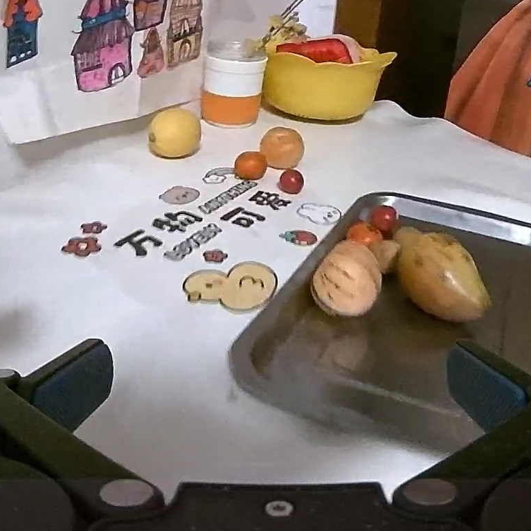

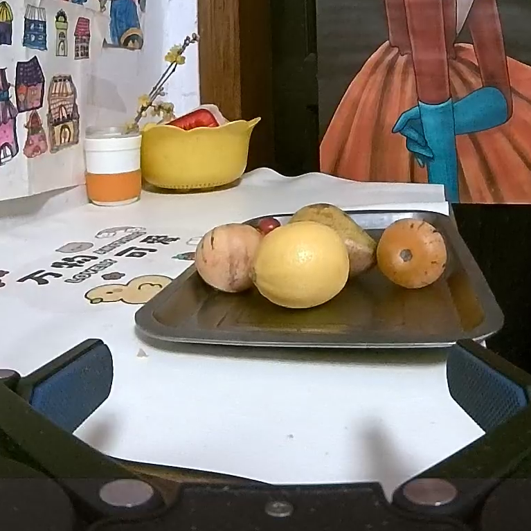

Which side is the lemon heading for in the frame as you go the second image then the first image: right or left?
Left
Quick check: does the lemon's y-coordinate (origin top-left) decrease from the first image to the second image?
No
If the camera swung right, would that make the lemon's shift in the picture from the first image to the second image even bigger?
No
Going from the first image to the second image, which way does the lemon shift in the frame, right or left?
Right
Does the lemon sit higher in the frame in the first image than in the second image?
Yes
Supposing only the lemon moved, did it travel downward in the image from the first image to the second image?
Yes
